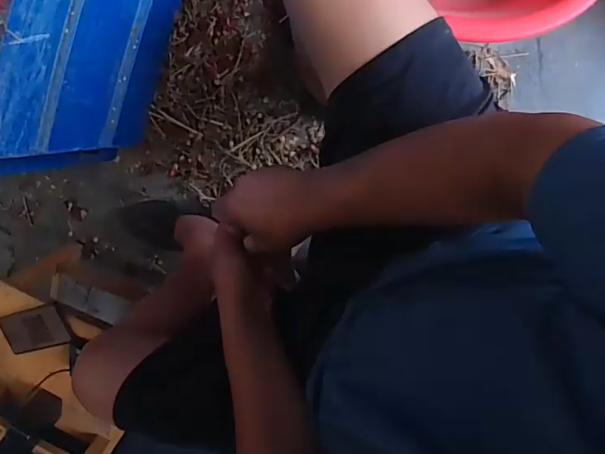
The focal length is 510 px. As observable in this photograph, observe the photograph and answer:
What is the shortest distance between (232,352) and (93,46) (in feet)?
1.24

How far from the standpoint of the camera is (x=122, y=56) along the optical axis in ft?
1.94

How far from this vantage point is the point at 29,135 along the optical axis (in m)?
0.48

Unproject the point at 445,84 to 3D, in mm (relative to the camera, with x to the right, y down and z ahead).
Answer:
(128, -124, 422)

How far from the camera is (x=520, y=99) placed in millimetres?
897

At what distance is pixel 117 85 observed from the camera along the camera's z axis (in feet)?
2.00

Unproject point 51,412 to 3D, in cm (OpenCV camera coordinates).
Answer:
(-47.5, 37.8, 84.0)

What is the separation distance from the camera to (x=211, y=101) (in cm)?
94.3

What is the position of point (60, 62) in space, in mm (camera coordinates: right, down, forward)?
(-270, -172, 489)

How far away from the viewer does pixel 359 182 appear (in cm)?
43.4

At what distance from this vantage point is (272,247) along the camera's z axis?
20.93 inches

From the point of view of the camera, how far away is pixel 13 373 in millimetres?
828

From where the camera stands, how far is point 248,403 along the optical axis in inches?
19.65

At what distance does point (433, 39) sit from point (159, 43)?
40.0 cm
